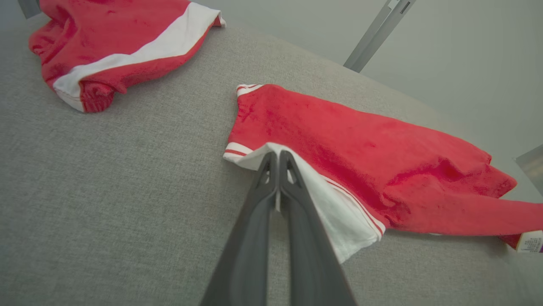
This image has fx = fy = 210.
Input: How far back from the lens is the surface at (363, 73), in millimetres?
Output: 770 mm, roughly.
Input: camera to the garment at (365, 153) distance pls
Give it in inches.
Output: It's roughly 8.8 in from the lens.
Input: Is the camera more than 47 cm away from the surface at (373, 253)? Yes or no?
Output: no
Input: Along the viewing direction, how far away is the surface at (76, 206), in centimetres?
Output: About 13.8 cm from the camera.
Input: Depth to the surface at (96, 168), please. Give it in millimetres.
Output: 154 mm from the camera.
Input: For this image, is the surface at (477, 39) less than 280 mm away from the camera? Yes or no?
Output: no
